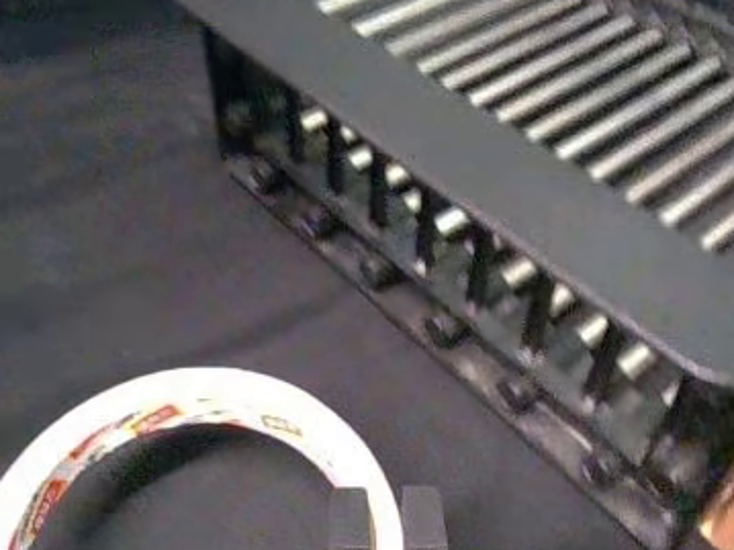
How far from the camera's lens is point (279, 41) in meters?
0.232

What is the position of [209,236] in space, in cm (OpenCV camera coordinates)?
(-5.9, -1.5, 30.2)

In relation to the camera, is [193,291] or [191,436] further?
[193,291]

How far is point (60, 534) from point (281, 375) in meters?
0.078

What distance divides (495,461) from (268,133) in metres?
0.154

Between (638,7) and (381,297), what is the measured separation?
0.736 ft

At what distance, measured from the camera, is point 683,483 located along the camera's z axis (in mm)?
192

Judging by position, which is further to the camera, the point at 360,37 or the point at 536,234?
the point at 360,37

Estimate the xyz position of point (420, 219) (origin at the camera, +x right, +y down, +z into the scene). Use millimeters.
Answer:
(16, -17, 245)

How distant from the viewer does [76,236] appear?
302 mm

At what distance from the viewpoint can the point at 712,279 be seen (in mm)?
162

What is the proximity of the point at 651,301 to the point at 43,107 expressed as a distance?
0.299 metres

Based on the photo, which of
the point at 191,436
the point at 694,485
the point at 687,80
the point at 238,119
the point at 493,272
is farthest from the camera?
the point at 687,80

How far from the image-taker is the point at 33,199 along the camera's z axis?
12.47 inches

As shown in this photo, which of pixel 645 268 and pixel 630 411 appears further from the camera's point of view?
pixel 630 411

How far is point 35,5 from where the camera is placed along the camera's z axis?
0.433 meters

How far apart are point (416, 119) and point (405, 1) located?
0.185 meters

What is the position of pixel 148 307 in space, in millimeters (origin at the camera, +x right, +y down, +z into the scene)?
(-75, 11, 276)

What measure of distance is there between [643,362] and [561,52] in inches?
6.77

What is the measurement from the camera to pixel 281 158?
301 mm

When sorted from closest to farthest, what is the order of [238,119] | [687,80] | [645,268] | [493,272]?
[645,268], [493,272], [238,119], [687,80]

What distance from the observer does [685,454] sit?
19.2cm

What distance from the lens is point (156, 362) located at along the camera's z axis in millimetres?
260
